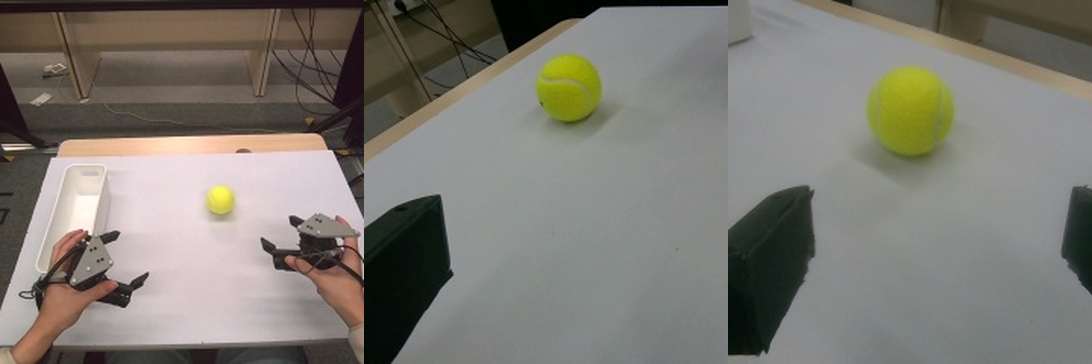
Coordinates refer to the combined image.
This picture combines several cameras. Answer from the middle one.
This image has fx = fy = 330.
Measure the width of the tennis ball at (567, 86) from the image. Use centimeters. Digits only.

6.5

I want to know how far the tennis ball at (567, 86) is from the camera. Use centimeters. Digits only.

31.4

